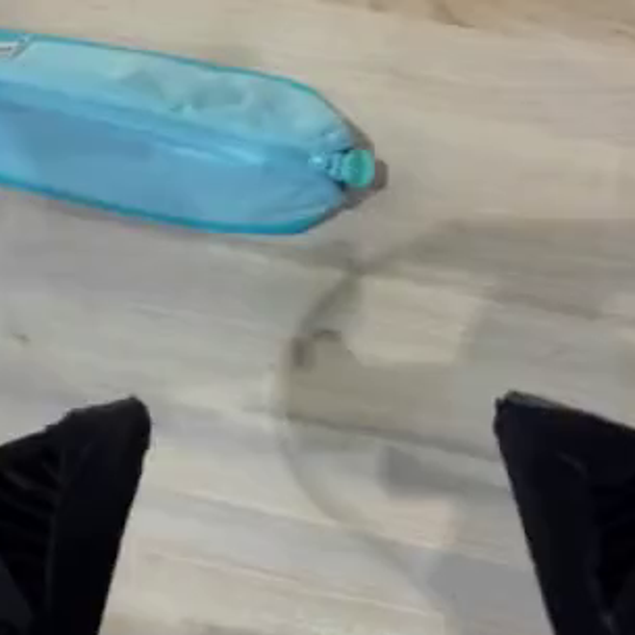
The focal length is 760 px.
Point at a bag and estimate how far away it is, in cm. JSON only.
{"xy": [157, 136], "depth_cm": 33.4}
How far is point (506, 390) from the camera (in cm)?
42.0
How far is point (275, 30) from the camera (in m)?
0.407
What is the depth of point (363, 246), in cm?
41.7
